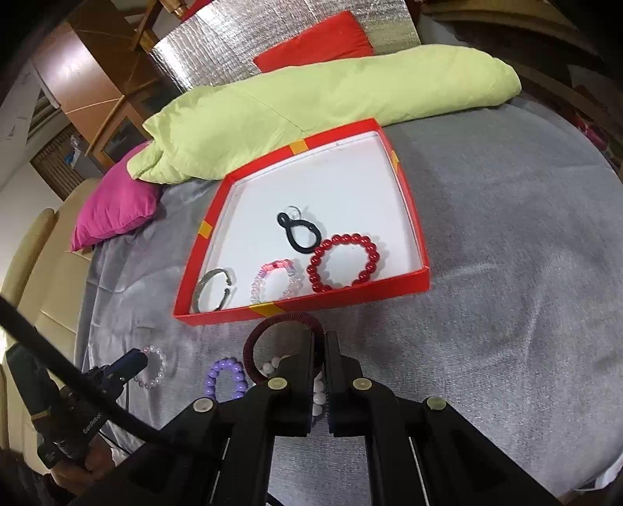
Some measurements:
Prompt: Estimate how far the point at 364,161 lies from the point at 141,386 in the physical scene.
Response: 44.1cm

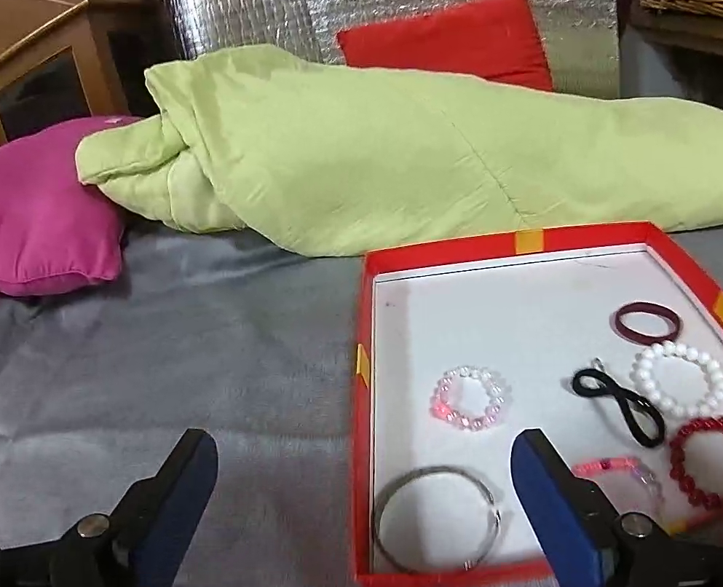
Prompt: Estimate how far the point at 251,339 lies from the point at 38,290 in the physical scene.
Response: 31.5cm

